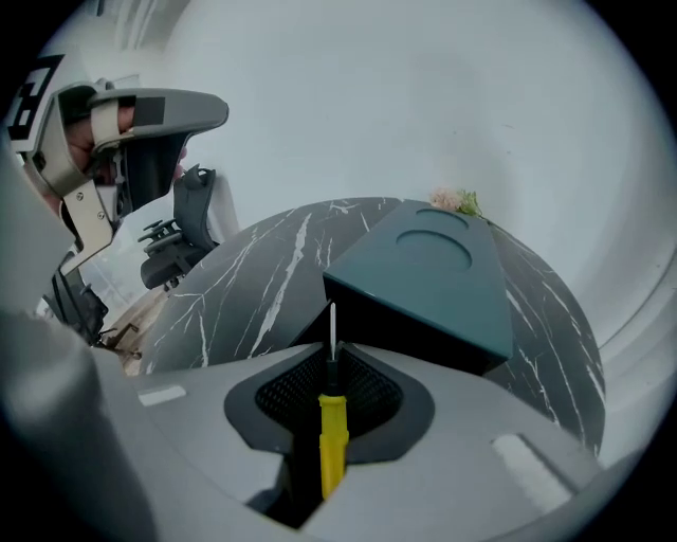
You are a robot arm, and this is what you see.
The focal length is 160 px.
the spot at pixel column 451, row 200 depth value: 34 cm
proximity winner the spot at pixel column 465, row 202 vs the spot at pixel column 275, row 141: the spot at pixel column 465, row 202
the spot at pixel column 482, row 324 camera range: 8 cm
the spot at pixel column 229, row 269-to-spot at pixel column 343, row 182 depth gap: 32 cm
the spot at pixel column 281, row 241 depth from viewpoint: 31 cm
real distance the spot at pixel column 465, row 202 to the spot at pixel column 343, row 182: 42 cm
